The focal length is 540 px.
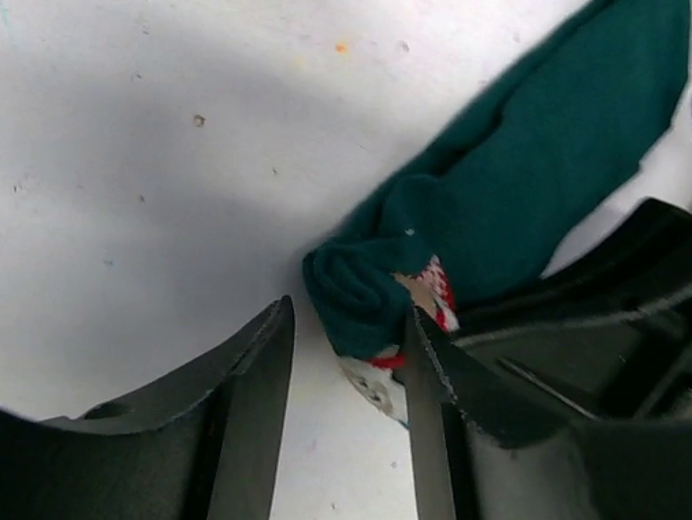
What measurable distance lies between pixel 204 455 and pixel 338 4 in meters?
0.114

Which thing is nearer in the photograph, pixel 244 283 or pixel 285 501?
pixel 244 283

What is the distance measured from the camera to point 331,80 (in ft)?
0.475

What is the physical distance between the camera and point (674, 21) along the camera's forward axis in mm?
207

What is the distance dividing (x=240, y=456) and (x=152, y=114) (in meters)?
0.078

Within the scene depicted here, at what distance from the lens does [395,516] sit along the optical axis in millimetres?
246

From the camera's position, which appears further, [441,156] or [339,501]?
[339,501]

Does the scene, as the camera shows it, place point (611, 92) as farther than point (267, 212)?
Yes

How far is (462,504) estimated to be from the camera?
57mm

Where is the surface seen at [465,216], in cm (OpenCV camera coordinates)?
(4.2, -1.5, 18.4)

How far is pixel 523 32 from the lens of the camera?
7.01 inches

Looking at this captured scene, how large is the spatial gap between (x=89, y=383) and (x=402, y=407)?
0.301 ft

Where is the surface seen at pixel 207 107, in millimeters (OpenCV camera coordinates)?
(-33, -37, 129)

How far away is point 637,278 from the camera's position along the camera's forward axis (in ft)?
0.572

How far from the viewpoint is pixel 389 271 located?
16.0 centimetres

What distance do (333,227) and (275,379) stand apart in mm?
57

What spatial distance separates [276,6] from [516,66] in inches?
3.68

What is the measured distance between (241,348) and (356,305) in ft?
0.168

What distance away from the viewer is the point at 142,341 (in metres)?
0.142

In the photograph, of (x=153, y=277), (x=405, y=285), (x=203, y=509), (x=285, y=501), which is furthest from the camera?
(x=285, y=501)

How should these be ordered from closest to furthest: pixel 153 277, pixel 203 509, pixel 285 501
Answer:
pixel 203 509 → pixel 153 277 → pixel 285 501

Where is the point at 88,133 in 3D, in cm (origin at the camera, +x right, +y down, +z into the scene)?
(-5.5, -2.7, 11.7)

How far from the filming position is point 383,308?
0.500 ft
